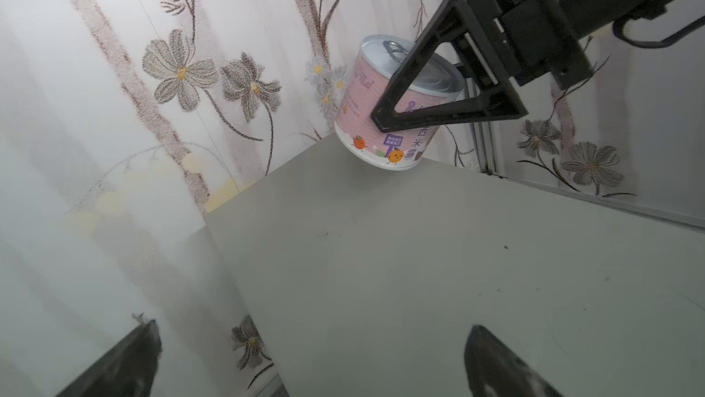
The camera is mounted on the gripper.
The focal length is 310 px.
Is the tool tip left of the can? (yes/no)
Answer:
Yes.
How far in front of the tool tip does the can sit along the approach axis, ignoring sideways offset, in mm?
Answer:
Approximately 140mm.
